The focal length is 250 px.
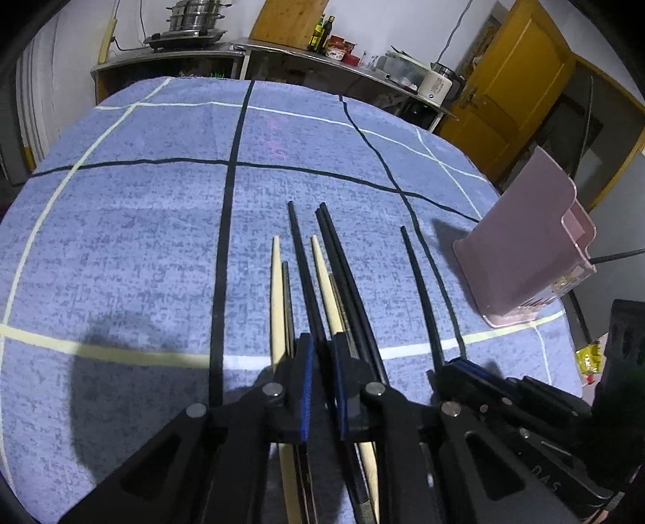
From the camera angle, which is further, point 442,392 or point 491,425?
point 442,392

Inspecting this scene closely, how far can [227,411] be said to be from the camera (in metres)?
0.07

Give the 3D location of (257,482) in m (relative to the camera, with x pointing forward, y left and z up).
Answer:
(0.043, 0.015, -0.049)

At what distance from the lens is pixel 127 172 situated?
14.3 cm

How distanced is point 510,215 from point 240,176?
0.744ft

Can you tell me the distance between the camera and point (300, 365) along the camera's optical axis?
9.3cm

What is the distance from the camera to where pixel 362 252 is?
0.17 metres

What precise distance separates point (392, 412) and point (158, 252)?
0.458 ft

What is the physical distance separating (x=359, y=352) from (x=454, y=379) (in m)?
0.06

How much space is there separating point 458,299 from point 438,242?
61 millimetres

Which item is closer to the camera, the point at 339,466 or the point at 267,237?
the point at 339,466

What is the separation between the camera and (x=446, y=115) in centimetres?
108.6

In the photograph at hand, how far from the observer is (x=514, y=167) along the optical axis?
2405mm

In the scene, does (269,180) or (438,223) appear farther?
(438,223)

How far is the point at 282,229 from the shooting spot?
0.16 metres

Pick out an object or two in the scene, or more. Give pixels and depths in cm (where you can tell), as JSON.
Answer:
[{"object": "yellow door", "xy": [508, 76]}, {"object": "blue checked tablecloth", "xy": [141, 225], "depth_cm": 12.5}, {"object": "steel pot", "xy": [193, 15]}]

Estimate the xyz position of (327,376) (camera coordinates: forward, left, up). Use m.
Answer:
(0.119, -0.004, -0.050)

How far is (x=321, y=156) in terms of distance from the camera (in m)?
0.23
